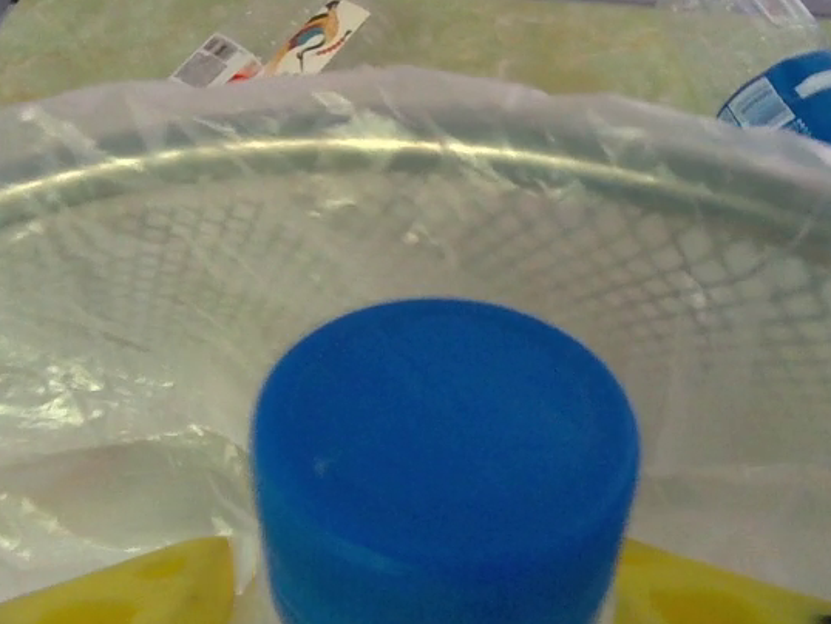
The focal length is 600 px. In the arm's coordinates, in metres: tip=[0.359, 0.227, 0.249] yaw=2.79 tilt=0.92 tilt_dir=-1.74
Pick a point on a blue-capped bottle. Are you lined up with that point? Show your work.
Blue-capped bottle: pixel (445, 487)
Spot straight below the gripper: (390, 561)
Gap right in the image ≈ 0.015 m
Gap up in the image ≈ 0.002 m
Image right, in the arm's axes = (cos(yaw), sin(yaw)) = (cos(2.79), sin(2.79)) = (-0.939, 0.344)
Image up, in the arm's axes = (-sin(yaw), cos(yaw)) = (-0.344, -0.939)
Move = gap right × image right + gap up × image up = 0.015 × (-0.939, 0.344) + 0.002 × (-0.344, -0.939) = (-0.015, 0.003) m
Goal = tip + move = (0.359, 0.227) + (-0.015, 0.003) = (0.344, 0.230) m
Length of the move = √((-0.015)² + 0.003²) = 0.015 m
Lined up (within 0.02 m)? 0.015 < 0.02, so yes
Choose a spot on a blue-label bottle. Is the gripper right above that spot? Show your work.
Blue-label bottle: pixel (808, 93)
Spot straight below the gripper: (390, 561)
Gap right in the image ≈ 0.180 m
Gap up in the image ≈ 0.224 m
Image right, in the arm's axes = (cos(yaw), sin(yaw)) = (cos(2.79), sin(2.79)) = (-0.939, 0.344)
Image up, in the arm's axes = (-sin(yaw), cos(yaw)) = (-0.344, -0.939)
Move = gap right × image right + gap up × image up = 0.180 × (-0.939, 0.344) + 0.224 × (-0.344, -0.939) = (-0.246, -0.148) m
Goal = tip + move = (0.359, 0.227) + (-0.246, -0.148) = (0.113, 0.079) m
Length of the move = √((-0.246)² + (-0.148)²) = 0.287 m
Lined up (within 0.02 m)? 0.287 ≥ 0.02, so no
